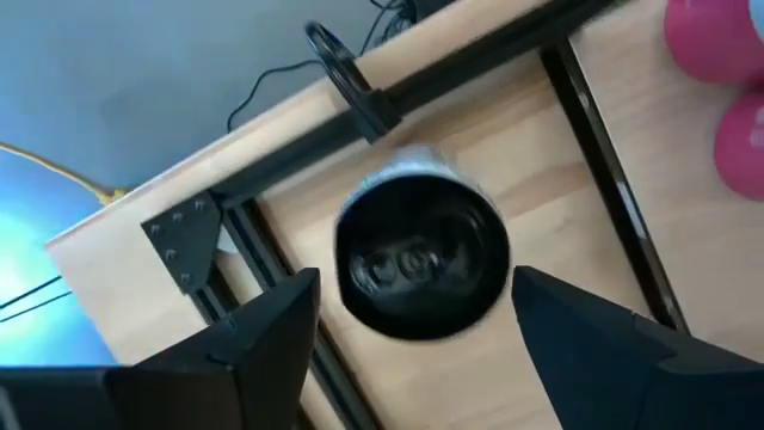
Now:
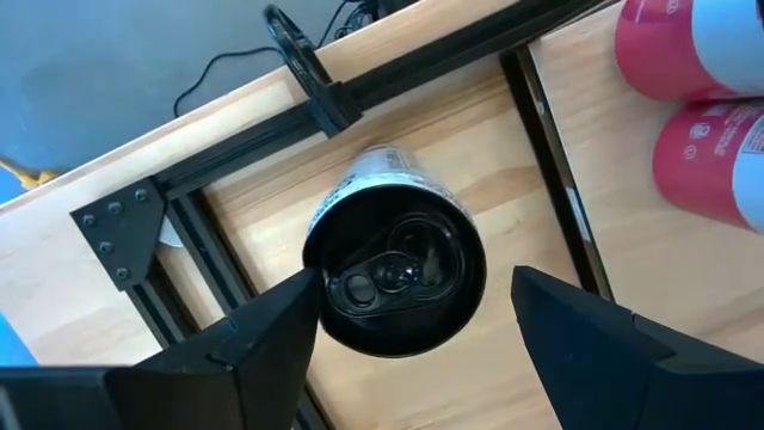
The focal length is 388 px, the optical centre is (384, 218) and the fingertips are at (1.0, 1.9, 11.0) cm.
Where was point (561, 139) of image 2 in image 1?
[608, 131]
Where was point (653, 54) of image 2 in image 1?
[707, 37]
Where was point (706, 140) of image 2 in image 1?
out of view
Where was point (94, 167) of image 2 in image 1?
[159, 183]
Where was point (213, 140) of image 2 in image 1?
[262, 153]
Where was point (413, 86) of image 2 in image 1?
[451, 88]
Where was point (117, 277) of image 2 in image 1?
[182, 282]
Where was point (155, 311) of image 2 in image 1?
[215, 313]
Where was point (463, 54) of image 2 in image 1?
[500, 53]
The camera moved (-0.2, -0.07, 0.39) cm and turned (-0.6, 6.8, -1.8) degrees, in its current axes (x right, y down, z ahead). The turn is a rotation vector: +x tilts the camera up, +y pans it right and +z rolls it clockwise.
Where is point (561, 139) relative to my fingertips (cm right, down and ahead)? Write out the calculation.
Match in image 1: (608, 131)
Lens distortion: small
With the camera's turn undone = (608, 131) rotated by (0.6, -6.8, 1.8) degrees = (553, 138)
Disparity in x = 553 − 561 = -8 px, too small to triangulate
Depth by eye ≈ 20.8 cm
Right of the camera = (x − centre x) × depth / focal length = (561 − 384) × 20.8 / 388 = 9.5 cm
Down from the camera = (y − centre y) × depth / focal length = (139 − 218) × 20.8 / 388 = -4.2 cm
From the fingertips = (right, down, depth) − fingertips = (9.5, -4.2, 20.8) − (1.0, 1.9, 11.0) = (8.5, -6.1, 9.8) cm
Between the fingers? no
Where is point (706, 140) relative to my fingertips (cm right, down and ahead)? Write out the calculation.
Match in image 1: out of view, so can't triangulate
Depth by eye ≈ 17.5 cm
Right of the camera ≈ 14.7 cm
Down from the camera ≈ -3.6 cm
From the fingertips = (right, down, depth) − fingertips = (14.7, -3.6, 17.5) − (1.0, 1.9, 11.0) = (13.7, -5.5, 6.5) cm
Between the fingers? no
